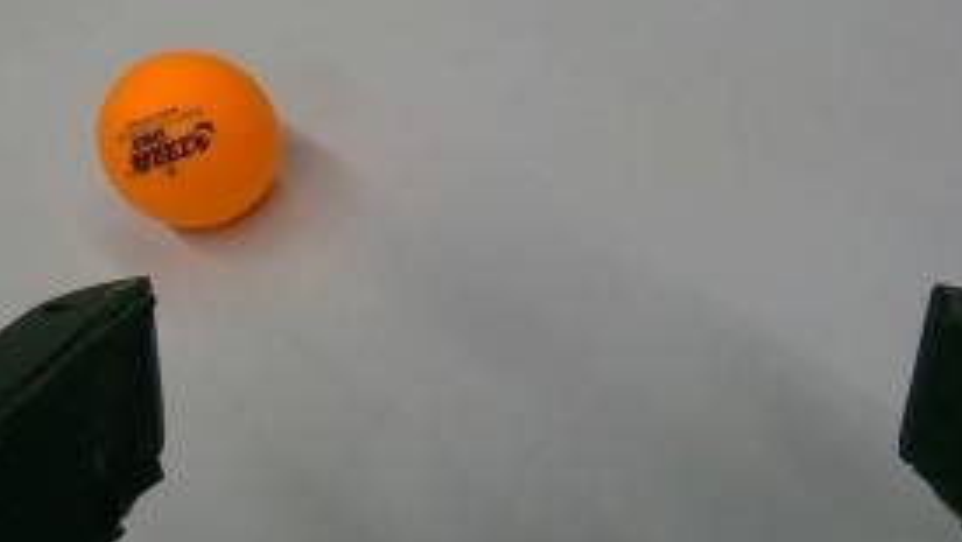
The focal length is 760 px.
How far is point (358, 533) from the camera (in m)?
0.134
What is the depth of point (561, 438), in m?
0.142
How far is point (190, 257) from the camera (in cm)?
17.8
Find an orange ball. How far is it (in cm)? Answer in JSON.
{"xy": [190, 127], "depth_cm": 15.7}
